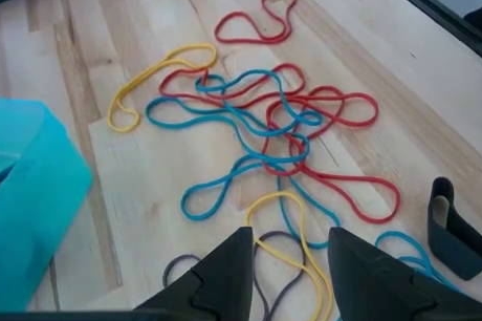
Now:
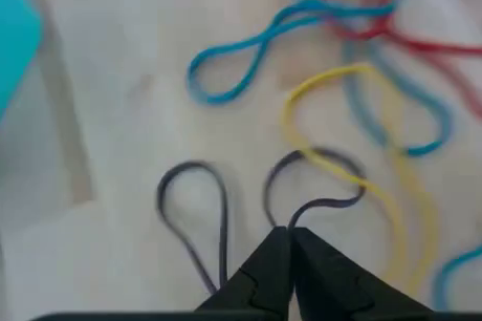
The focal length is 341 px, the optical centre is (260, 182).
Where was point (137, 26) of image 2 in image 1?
[151, 172]
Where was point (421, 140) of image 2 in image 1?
[325, 237]
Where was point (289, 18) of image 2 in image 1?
[243, 164]
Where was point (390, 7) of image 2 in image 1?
[303, 155]
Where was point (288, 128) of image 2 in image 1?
hidden
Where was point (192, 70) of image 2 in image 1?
[184, 199]
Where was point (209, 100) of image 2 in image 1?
[194, 218]
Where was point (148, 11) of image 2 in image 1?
[157, 162]
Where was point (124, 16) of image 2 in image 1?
[142, 166]
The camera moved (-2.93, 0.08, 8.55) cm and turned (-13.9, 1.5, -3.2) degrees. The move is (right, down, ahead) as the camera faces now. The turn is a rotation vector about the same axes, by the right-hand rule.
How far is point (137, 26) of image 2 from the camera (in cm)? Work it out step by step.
In image 1: (151, 172)
Lens distortion: small
With the camera's turn undone = (151, 172) rotated by (13.9, -1.5, 3.2) degrees = (140, 80)
Shift in y = 80 - 26 = 54 px
Pixels from centre = 80 - 182 = -102 px
Depth = (focal length * move down - pixels from centre * move ahead) / shift = (341 * 0.08 - (-102) * 8.55) / 54 = (27.28 - (-872.1)) / 54 = 899.38 / 54 = 16.7 cm
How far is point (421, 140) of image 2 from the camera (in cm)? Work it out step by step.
In image 1: (325, 237)
Lens distortion: small
With the camera's turn undone = (325, 237) rotated by (13.9, -1.5, 3.2) degrees = (314, 157)
Shift in x = 314 - 421 = -107 px
Pixels from centre = 314 - 260 = 54 px
Depth = (focal length * move right - pixels from centre * move ahead) / shift = (341 * (-2.93) - 54 * 8.55) / (-107) = (-999.13 - 461.7) / (-107) = -1460.83 / (-107) = 13.7 cm
